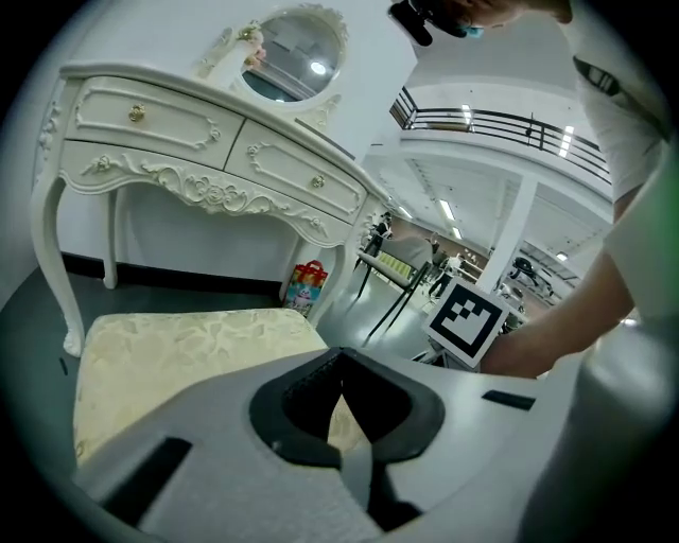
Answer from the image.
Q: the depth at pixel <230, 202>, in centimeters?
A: 28.9
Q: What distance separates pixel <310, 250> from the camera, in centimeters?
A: 87.2
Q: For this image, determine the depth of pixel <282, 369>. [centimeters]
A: 7.5
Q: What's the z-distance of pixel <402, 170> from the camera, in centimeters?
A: 348.1
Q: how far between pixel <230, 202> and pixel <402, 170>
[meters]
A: 4.347
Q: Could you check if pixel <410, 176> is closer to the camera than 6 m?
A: Yes
